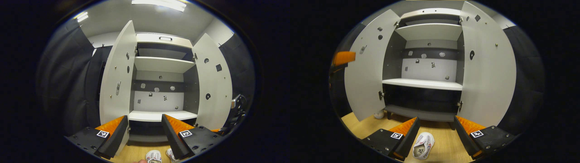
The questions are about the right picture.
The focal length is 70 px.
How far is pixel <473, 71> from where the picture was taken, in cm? about 23.1 centimetres
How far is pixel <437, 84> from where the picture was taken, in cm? about 42.1 centimetres
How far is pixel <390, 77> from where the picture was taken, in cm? about 46.7 centimetres
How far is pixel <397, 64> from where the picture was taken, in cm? about 53.1 centimetres
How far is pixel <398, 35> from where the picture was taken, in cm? about 40.7 centimetres
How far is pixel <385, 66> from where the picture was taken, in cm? about 38.9 centimetres
